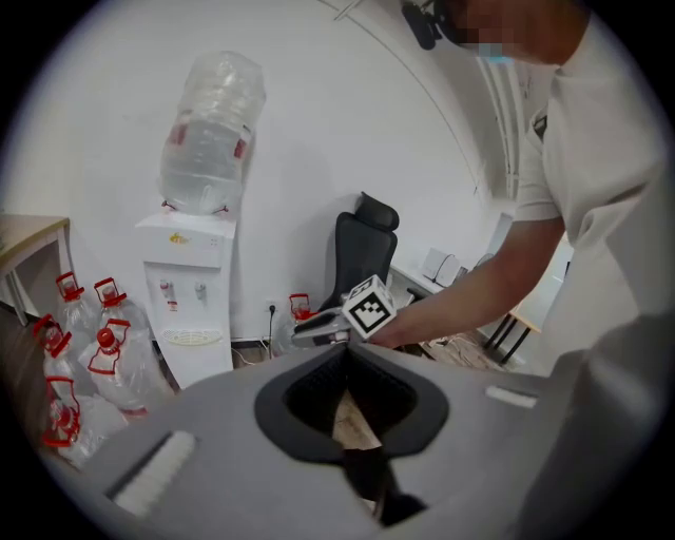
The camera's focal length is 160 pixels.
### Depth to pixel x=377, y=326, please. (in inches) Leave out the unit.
9.5

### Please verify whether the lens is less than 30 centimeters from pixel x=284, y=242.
Nope

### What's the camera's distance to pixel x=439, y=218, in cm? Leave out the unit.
147.9

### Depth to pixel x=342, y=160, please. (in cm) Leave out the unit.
74.6

